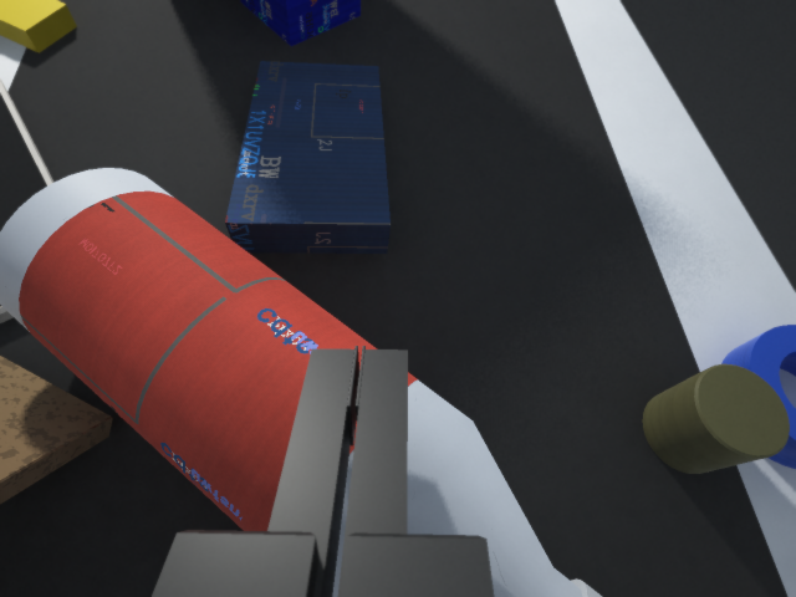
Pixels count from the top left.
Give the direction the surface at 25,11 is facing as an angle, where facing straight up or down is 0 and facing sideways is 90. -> 0 deg.
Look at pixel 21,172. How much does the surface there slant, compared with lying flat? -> 0 deg.
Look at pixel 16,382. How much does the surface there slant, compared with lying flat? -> 44 deg.
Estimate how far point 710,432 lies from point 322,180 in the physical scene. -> 17.6 centimeters.
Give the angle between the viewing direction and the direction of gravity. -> 28 deg.
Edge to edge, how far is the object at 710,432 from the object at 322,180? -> 12.6 centimeters.
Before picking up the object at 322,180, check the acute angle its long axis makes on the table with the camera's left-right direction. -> 87 deg.
